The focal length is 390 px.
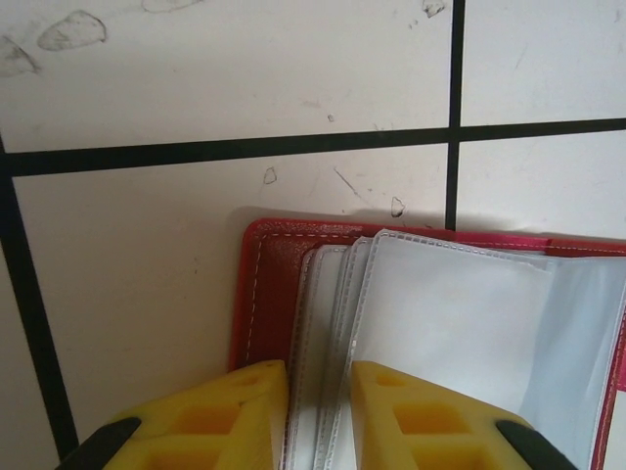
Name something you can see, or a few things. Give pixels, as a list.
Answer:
- clear sleeves (460,323)

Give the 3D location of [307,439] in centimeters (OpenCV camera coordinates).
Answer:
(-0.1, 5.0, 9.6)

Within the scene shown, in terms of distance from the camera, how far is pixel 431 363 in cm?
10.6

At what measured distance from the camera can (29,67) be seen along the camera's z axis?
0.207 ft

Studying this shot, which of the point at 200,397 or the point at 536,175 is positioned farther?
the point at 536,175

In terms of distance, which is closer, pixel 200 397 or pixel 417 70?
pixel 200 397

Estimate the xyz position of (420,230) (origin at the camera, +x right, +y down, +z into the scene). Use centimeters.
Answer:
(2.9, -0.2, 10.4)

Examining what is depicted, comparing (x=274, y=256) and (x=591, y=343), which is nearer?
(x=274, y=256)

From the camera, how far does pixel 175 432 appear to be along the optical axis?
0.207 feet

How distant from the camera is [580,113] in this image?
0.121m

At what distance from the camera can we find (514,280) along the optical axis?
0.370ft

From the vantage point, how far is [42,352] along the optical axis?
7.3 cm

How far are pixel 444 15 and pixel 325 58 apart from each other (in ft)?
0.113

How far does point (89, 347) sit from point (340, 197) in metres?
0.062

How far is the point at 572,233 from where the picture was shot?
133 millimetres

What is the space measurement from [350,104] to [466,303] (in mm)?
62

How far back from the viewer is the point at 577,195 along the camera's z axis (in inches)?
5.10
